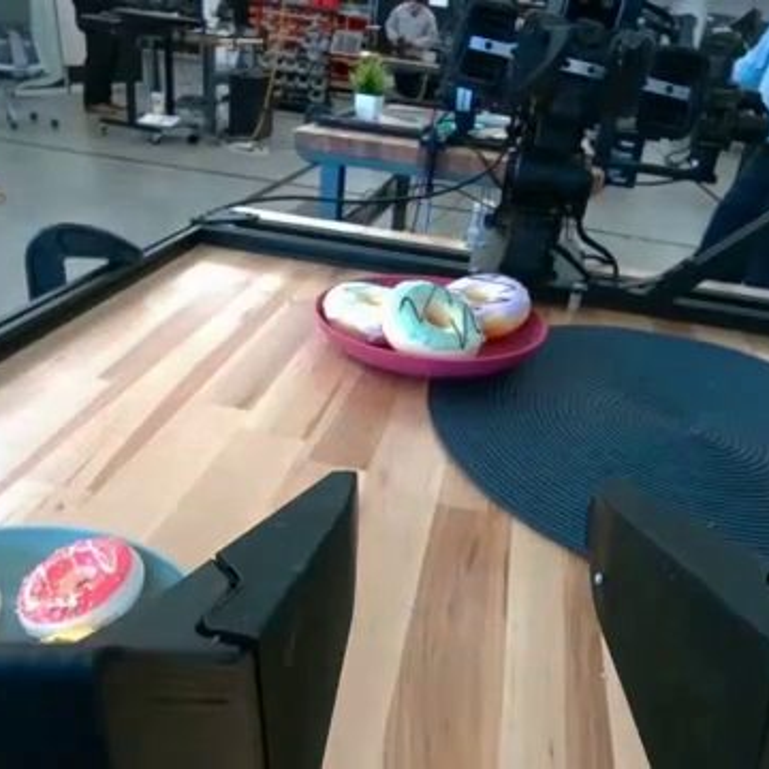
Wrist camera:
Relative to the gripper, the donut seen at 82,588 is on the left.
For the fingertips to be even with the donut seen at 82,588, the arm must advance five inches.
